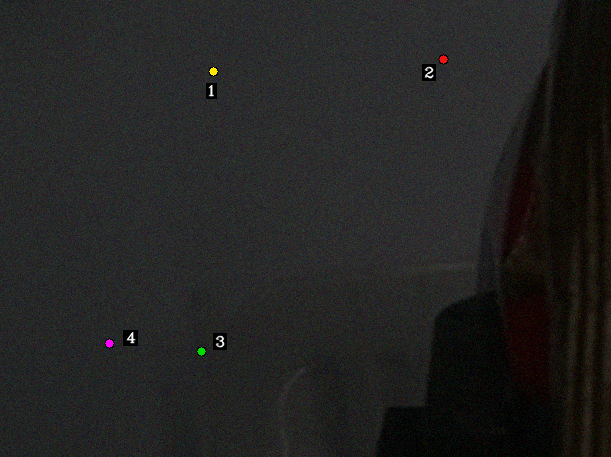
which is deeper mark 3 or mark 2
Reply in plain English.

Looks like mark 2.

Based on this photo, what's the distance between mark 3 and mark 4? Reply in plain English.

Approximately 3 cm.

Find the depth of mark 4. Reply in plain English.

The camera is 32 cm from mark 4.

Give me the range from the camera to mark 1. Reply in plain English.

Estimated at 38 cm.

